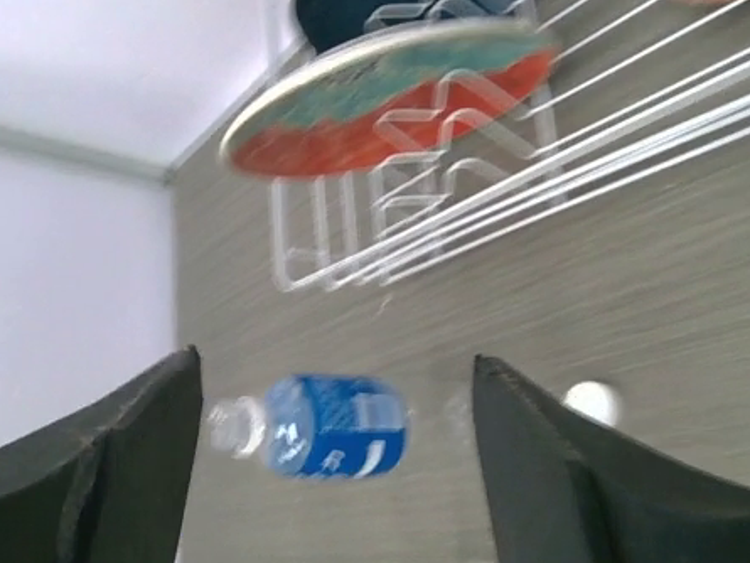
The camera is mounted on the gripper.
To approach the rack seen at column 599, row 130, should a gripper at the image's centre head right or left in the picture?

right

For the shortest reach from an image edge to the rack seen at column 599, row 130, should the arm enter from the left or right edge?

right

